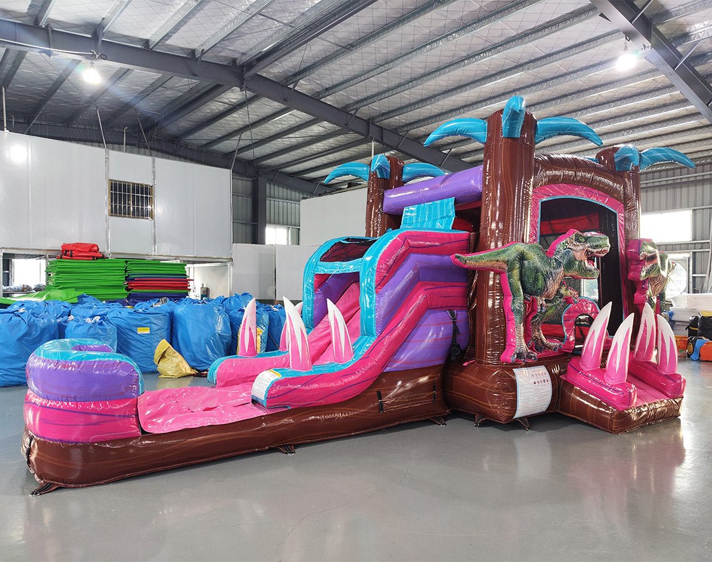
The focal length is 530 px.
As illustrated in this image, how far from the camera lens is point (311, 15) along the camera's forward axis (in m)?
6.56

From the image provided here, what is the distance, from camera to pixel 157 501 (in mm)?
2512

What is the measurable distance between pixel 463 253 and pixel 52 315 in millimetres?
4212

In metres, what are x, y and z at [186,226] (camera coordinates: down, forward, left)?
(-1.00, 9.68, 3.10)

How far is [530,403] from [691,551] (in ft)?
5.53

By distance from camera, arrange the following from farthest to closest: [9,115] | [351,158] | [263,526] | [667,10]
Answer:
[351,158] > [9,115] > [667,10] > [263,526]

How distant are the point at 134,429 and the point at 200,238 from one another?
747cm

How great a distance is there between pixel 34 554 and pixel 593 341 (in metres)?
3.61

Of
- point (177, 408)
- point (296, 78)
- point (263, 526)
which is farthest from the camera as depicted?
point (296, 78)

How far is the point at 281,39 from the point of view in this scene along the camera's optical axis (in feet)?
24.4

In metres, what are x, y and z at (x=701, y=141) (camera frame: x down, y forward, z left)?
(-2.90, 11.01, -7.17)

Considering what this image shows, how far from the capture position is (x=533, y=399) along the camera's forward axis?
3.78 m

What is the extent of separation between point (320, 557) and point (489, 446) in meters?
1.73

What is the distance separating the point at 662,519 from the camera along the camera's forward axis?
2373 millimetres

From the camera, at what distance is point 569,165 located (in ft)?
14.3

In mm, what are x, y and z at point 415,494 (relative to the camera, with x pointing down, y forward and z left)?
(1059, 2631, -296)

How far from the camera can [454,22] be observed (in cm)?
669

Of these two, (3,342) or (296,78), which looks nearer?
(3,342)

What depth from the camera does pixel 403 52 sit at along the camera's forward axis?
759 cm

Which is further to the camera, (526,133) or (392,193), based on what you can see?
(392,193)

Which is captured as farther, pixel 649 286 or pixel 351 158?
pixel 351 158

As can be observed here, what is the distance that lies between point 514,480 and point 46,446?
2.41 meters

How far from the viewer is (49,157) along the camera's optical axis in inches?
325
